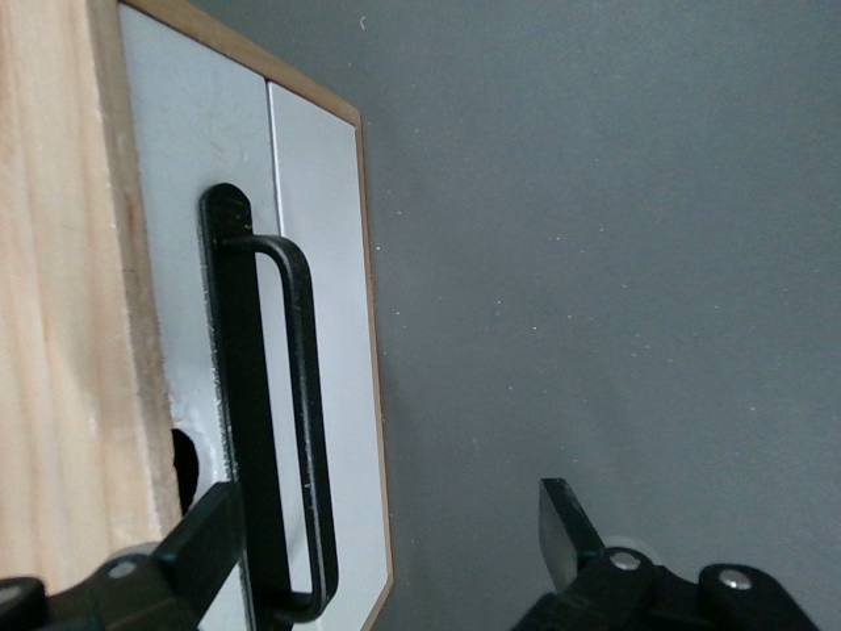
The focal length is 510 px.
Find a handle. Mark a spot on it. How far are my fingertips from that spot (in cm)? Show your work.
Where the fingertips would meet: at (392, 513), depth ≈ 16.4 cm
Handle: at (231, 246), depth ≈ 19.8 cm
Ahead = object depth - fingertip depth = 19.8 - 16.4 = 3.4 cm
Right of the fingertips ≈ -6.5 cm
Down from the fingertips ≈ -9.1 cm
Total distance = sqrt(ahead^2 + right^2 + down^2) = sqrt(3.4^2 + (-6.5)^2 + (-9.1)^2) = 11.7 cm
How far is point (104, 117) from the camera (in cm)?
15.1
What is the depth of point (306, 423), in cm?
20.2
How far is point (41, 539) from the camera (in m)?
0.182
